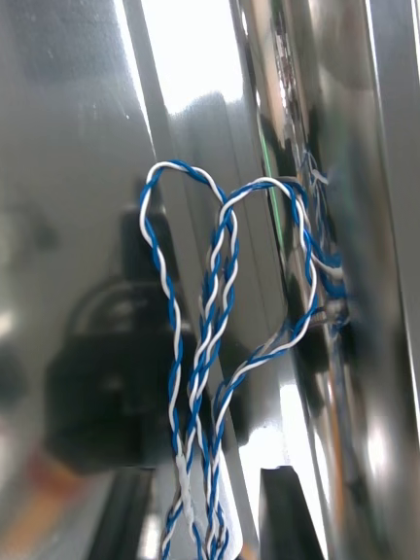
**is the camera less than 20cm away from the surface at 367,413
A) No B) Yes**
B) Yes

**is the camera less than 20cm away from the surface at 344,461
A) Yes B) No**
A) Yes

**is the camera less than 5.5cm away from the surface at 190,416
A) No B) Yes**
A) No

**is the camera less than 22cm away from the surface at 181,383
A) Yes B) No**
A) Yes

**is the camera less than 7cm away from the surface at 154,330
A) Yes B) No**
B) No

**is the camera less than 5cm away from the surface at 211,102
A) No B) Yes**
A) No

